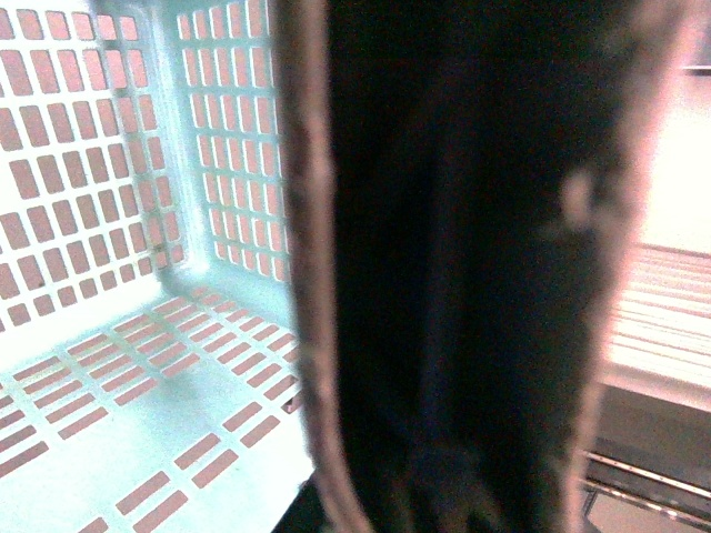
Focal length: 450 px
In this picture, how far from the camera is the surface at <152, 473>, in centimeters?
21.8 centimeters
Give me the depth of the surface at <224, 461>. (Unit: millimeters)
225 millimeters
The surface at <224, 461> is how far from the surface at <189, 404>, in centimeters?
4.2 centimeters
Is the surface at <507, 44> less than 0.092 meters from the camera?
yes
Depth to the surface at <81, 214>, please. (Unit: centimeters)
27.1 centimeters
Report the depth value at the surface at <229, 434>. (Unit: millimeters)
236 millimeters
